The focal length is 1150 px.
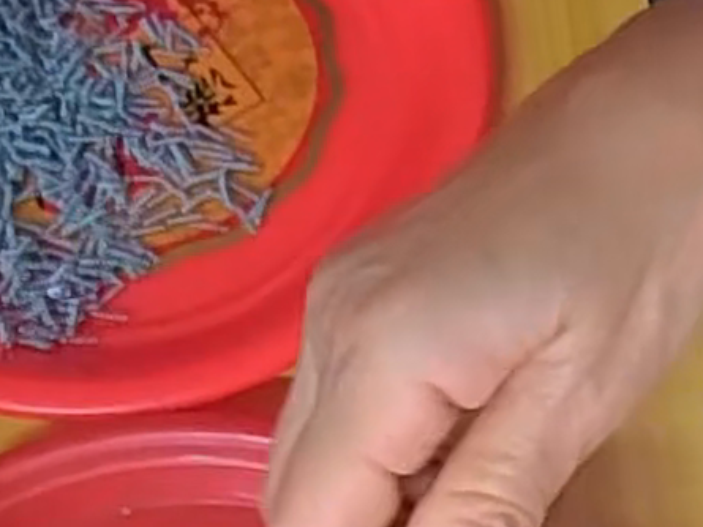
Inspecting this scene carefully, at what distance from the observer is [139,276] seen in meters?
0.350

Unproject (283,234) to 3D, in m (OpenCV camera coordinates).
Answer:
(-0.021, -0.009, 0.354)

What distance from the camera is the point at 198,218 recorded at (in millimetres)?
358

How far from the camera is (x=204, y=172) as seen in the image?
0.363 m

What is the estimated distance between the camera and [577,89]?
211 millimetres

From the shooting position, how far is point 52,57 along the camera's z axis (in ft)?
1.236

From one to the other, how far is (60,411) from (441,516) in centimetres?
14.6

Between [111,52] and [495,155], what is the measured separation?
0.682 ft

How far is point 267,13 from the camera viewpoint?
1.286 ft

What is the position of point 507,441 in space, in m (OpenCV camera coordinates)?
(0.027, 0.031, 0.201)

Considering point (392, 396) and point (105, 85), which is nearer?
point (392, 396)

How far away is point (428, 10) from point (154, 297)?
0.425ft

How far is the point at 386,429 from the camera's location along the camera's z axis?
7.83 inches

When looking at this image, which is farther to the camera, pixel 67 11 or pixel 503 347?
pixel 67 11

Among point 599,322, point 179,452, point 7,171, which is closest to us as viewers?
point 599,322

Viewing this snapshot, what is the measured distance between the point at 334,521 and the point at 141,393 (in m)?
0.126

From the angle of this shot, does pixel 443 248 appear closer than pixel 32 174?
Yes

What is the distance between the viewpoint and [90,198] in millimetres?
357

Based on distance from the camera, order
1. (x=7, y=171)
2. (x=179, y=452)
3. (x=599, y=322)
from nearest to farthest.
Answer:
(x=599, y=322)
(x=179, y=452)
(x=7, y=171)

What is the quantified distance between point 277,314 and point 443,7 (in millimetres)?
118

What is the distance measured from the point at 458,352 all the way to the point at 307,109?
19.6 cm

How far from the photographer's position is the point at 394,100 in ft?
1.214

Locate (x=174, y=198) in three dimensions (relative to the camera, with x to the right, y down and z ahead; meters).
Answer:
(-0.056, -0.021, 0.360)
